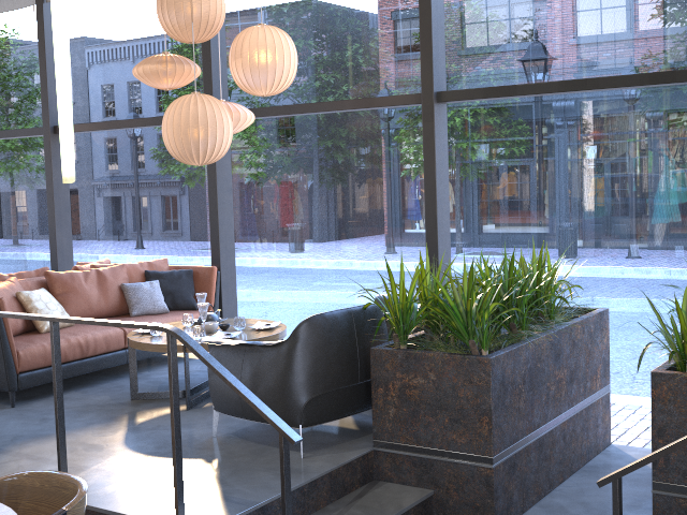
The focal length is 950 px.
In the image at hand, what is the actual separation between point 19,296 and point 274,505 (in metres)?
3.27

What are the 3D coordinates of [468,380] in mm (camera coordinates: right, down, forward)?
(626, 615, 4783)

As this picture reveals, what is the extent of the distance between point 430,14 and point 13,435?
3940mm

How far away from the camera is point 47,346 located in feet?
21.4

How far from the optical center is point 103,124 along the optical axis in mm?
8712

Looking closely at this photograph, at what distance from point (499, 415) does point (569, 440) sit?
3.41 ft

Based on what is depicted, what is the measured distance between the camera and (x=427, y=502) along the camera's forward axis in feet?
16.2

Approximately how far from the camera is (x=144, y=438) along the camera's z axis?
5462 millimetres

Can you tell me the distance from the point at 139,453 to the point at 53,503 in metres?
1.05

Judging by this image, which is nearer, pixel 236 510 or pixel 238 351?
pixel 236 510

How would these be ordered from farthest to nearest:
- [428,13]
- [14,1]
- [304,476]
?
[14,1]
[428,13]
[304,476]

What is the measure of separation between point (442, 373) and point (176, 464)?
4.86 feet

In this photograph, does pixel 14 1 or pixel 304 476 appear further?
pixel 14 1

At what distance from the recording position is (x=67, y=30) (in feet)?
8.68

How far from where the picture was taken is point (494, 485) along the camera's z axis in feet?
15.6

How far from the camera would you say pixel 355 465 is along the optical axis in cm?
499

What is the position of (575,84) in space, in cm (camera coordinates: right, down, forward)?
(152, -114, 625)

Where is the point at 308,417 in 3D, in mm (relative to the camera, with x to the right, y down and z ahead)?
(-183, 839, 4989)

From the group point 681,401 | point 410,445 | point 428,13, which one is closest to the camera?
point 681,401

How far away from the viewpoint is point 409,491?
4940mm

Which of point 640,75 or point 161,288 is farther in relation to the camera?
point 161,288

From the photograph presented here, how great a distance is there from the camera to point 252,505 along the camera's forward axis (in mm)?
4280

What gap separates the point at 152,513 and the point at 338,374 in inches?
50.9
